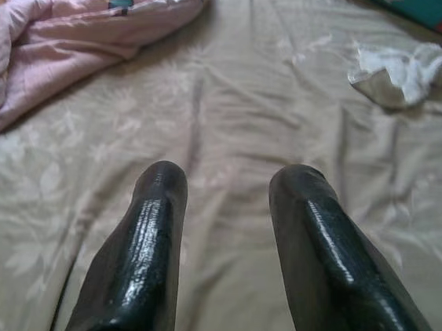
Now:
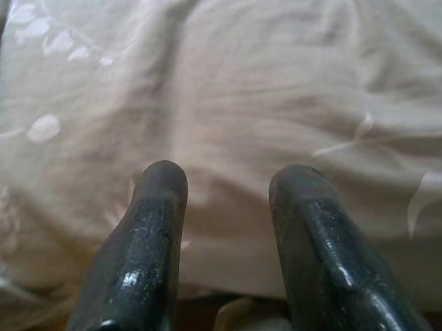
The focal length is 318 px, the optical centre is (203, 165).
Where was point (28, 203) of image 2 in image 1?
out of view
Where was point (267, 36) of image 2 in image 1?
[268, 328]
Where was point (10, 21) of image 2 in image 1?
[79, 267]
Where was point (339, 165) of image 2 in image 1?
out of view
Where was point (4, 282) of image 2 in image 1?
out of view
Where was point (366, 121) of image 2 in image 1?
out of view
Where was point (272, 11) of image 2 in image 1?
[276, 302]
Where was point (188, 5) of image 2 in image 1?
[213, 282]
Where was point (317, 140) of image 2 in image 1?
out of view
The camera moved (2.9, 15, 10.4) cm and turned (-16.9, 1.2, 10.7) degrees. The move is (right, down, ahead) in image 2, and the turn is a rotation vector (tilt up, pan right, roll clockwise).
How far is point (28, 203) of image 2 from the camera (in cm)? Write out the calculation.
In image 1: out of view, so can't triangulate
Depth ≈ 21.0 cm
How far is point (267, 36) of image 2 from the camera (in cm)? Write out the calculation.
In image 1: (268, 328)
Lens distortion: small
Without the rotation = (268, 328) rotated by (16.9, -1.2, -10.7) degrees = (274, 210)
Disparity in y = 210 - 36 = 174 px
Pixels from centre = 210 - 165 = 45 px
Depth = (focal length * move down - pixels from centre * move ahead) / disparity = (318 * 15 - 45 * 10.4) / 174 = (4770 - 468) / 174 = 4302 / 174 = 24.7 cm
